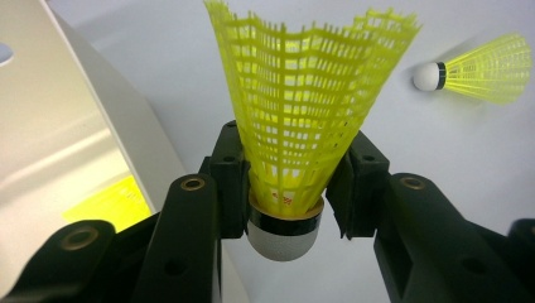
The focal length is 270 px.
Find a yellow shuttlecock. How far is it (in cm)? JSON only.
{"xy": [487, 73], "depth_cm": 24.4}
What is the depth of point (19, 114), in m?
0.214
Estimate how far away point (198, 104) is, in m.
0.265
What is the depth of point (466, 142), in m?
0.279
